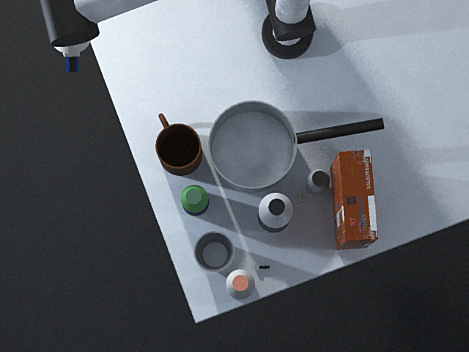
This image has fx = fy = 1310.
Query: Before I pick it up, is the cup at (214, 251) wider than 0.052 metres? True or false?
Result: True
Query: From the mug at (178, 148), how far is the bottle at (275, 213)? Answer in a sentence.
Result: It comes to 0.31 metres.
